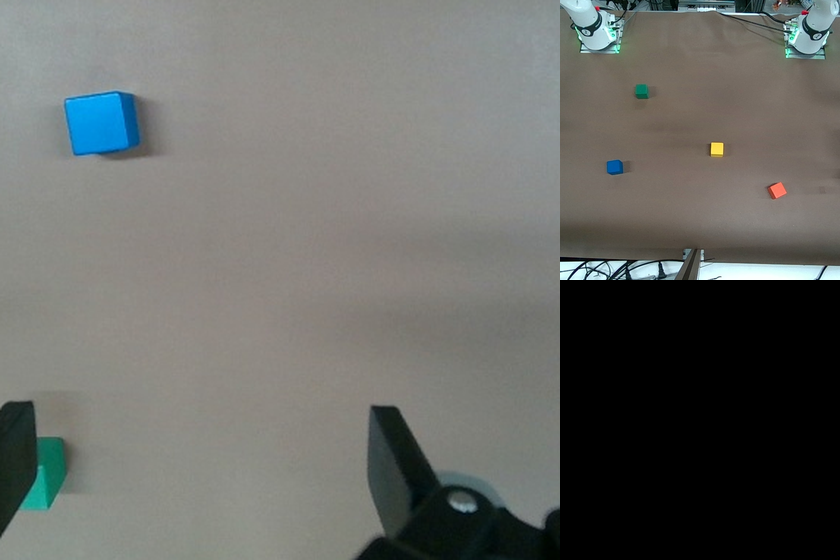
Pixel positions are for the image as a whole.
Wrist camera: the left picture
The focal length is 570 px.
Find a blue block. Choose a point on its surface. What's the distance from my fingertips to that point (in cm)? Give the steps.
Where the fingertips would meet: at (208, 419), depth ≈ 16.4 cm
Blue block: at (98, 124), depth ≈ 48.4 cm
Ahead = object depth − fingertip depth = 48.4 − 16.4 = 32.0 cm
Right of the fingertips ≈ -11.4 cm
Down from the fingertips ≈ -13.6 cm
Distance = √(ahead² + right² + down²) = √(32.0² + (-11.4)² + (-13.6)²) = 36.6 cm
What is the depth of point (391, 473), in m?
0.124
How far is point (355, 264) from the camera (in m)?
0.544
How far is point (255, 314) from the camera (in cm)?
55.6
